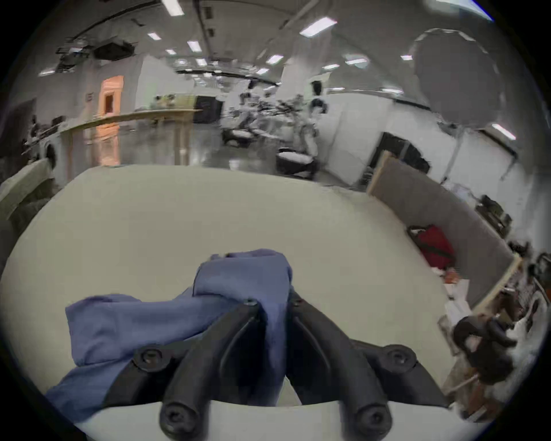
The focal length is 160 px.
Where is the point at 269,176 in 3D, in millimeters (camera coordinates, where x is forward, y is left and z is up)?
(889, 33, 250)

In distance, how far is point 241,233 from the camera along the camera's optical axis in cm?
43.9

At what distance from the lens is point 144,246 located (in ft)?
0.993

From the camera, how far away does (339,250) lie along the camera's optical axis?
0.481 m

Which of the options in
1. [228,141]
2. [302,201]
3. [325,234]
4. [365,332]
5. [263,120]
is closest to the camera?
[365,332]

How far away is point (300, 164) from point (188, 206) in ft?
6.722

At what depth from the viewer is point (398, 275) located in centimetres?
44.3

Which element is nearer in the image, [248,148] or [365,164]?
[365,164]

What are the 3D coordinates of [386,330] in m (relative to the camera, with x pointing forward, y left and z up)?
(0.269, -0.262, -0.258)

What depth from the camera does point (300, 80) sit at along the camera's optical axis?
13.244 ft

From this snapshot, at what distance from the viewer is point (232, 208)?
529 mm

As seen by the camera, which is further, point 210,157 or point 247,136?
point 247,136

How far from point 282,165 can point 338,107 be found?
6.533 feet

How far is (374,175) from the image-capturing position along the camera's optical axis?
3.567ft

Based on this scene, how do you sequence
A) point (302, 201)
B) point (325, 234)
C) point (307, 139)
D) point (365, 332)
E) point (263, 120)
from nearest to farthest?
point (365, 332) < point (325, 234) < point (302, 201) < point (307, 139) < point (263, 120)

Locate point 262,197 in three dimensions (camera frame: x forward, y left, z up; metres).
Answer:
(0.645, 0.055, 0.095)

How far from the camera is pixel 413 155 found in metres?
2.809

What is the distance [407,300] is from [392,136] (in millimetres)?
4385

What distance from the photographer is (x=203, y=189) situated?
0.586 m

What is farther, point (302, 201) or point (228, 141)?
point (228, 141)

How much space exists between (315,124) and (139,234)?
7.729 ft

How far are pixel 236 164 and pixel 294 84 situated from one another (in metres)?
4.211

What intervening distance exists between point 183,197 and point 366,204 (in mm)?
975
